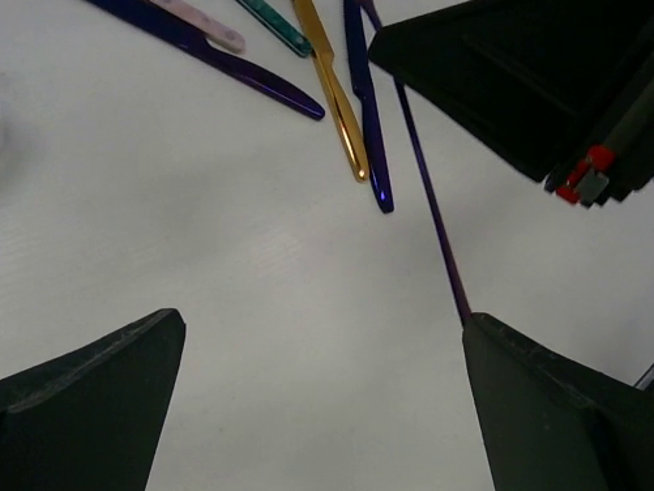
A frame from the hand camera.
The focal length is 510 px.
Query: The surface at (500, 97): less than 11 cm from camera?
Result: no
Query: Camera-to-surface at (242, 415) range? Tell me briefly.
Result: About 31.6 cm from the camera.
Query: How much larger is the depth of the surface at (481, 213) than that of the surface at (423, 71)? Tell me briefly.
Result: 27.3 cm.
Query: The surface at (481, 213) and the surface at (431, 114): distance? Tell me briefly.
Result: Somewhere around 9.7 cm.
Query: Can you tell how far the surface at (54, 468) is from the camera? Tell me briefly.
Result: Roughly 8.5 cm.
